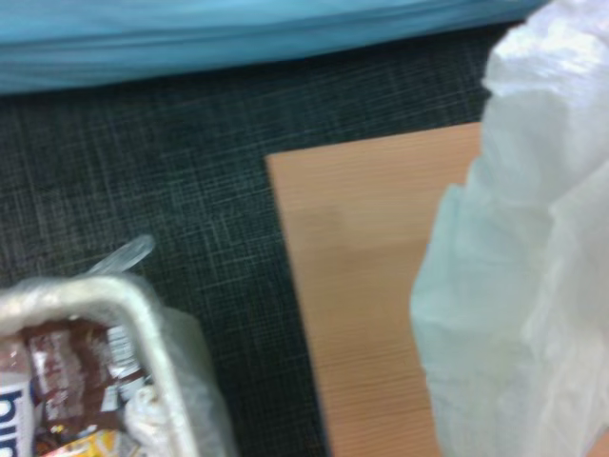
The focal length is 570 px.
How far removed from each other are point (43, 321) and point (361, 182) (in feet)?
0.89

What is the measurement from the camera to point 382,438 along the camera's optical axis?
15.23 inches

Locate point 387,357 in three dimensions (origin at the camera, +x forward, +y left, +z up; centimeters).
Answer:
(39.1, -5.1, -8.6)

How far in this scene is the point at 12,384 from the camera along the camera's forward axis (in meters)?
0.45

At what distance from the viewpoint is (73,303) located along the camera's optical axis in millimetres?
429

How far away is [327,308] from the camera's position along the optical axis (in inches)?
15.51

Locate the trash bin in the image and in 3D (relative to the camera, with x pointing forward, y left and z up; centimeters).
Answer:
[144, 315], at (42.4, 12.5, -6.2)

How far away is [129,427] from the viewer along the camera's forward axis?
0.44 m

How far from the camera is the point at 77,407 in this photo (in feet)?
1.52

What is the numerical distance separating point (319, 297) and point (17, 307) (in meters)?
0.23

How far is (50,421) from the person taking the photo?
18.64 inches

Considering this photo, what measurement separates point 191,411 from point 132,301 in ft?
0.30

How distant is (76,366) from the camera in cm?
47.1

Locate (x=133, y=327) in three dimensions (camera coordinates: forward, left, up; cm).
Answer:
(43.2, 13.5, -7.2)

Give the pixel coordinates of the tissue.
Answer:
(519, 258)

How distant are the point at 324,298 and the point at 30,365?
0.853ft
